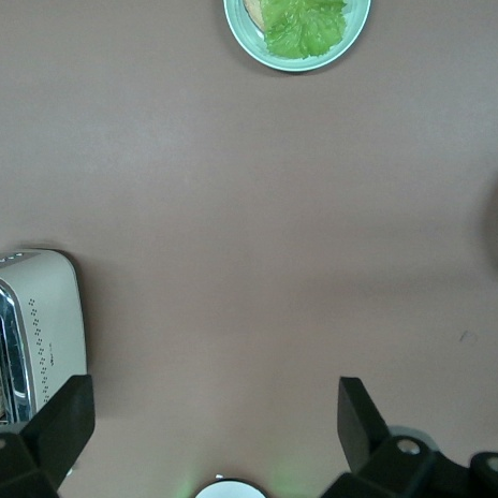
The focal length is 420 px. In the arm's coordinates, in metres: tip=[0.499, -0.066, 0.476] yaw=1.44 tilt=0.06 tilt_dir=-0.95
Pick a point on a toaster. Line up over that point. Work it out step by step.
Toaster: pixel (15, 296)
Where the gripper would land: (249, 245)
Gap right in the picture ≈ -0.274 m
Gap up in the picture ≈ -0.036 m
Picture right, in the arm's axes = (cos(yaw), sin(yaw)) = (cos(1.44), sin(1.44)) = (0.130, 0.991)
Picture up, in the arm's axes = (-sin(yaw), cos(yaw)) = (-0.991, 0.130)
Move = gap right × picture right + gap up × picture up = -0.274 × (0.130, 0.991) + (-0.036) × (-0.991, 0.130) = (0.000, -0.276) m
Goal = tip + move = (0.499, -0.066) + (0.000, -0.276) = (0.499, -0.342) m
Length of the move = √(0.000² + (-0.276)²) = 0.276 m
Lined up before moving (within 0.02 m)? 0.276 ≥ 0.02, so no
